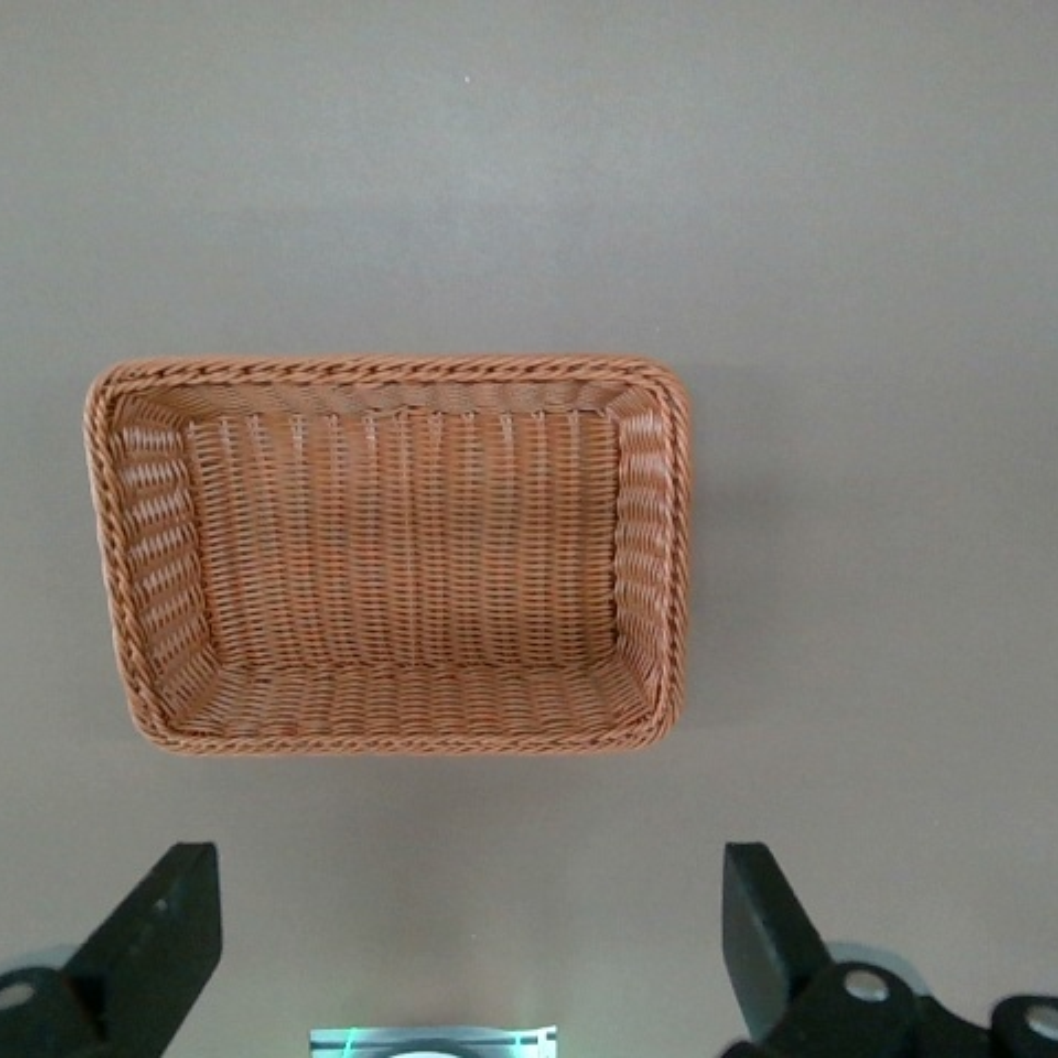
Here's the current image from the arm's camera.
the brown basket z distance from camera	497 mm
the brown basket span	342 mm
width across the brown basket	239 mm
